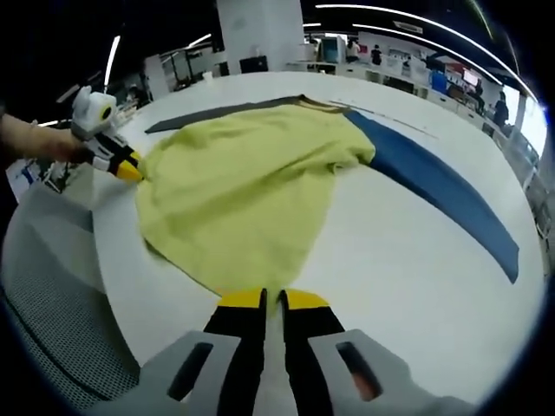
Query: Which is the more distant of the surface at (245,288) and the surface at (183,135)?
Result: The surface at (183,135).
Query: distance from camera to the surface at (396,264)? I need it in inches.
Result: 4.8 inches.
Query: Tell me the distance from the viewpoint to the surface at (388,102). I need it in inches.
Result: 16.5 inches.
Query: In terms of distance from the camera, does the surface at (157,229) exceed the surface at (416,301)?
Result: Yes.
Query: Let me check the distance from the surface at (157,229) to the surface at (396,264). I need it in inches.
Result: 9.2 inches.
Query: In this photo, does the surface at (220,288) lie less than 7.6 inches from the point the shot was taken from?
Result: Yes.
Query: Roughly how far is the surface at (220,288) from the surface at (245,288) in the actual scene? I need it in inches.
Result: 0.8 inches.
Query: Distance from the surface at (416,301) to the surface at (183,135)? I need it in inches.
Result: 14.4 inches.
